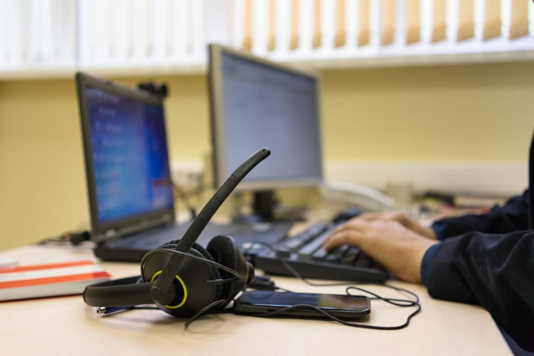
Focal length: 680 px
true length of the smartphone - 14.1 cm
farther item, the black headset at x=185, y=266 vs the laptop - the laptop
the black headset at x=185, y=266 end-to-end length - 23.1 cm
